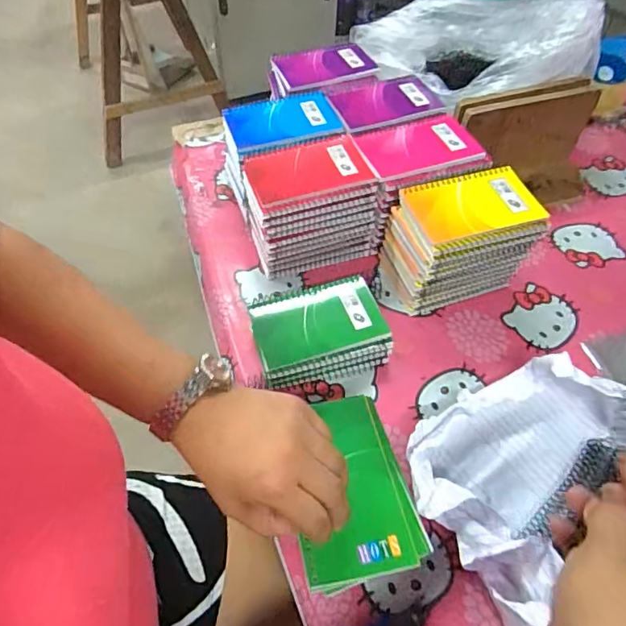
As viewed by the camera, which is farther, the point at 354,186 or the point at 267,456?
the point at 354,186

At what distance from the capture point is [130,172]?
1758 millimetres

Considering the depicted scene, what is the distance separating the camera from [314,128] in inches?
23.41

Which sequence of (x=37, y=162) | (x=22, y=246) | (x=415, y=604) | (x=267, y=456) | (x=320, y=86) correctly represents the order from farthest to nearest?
(x=37, y=162), (x=320, y=86), (x=415, y=604), (x=22, y=246), (x=267, y=456)

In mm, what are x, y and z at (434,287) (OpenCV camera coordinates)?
(131, -29, 552)

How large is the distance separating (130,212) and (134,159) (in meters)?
0.19

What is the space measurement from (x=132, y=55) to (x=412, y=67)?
5.537 ft

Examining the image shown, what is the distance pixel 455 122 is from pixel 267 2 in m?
1.46

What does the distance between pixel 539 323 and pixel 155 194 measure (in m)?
1.47

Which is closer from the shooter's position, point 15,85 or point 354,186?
point 354,186

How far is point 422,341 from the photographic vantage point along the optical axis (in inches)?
22.43

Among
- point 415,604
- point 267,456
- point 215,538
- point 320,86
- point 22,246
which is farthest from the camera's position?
point 320,86

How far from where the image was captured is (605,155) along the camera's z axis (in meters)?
0.75

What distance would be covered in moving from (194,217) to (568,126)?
510 mm

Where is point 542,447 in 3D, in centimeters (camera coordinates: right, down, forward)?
(21.4, 12.4, 49.5)

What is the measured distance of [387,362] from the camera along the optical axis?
0.55 meters

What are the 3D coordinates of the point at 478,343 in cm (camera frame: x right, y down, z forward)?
(18.0, 3.2, 56.7)

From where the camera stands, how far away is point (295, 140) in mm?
583

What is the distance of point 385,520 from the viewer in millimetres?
389

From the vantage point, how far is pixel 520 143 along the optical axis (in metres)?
0.65

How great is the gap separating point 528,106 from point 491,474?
42.9 centimetres

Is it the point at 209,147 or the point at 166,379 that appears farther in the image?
the point at 209,147

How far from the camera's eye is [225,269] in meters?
0.63
